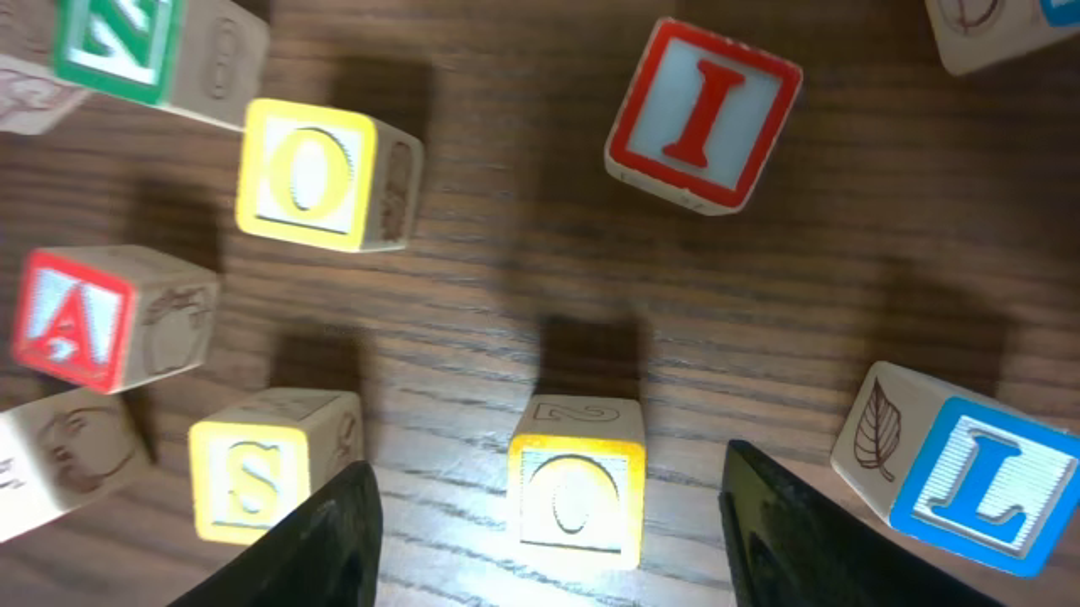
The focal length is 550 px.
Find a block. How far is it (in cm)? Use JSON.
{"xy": [954, 464], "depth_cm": 10.6}
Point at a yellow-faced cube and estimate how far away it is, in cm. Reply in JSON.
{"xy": [331, 166], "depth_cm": 11.6}
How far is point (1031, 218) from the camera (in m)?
0.126
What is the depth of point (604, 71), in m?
0.136
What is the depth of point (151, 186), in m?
0.156
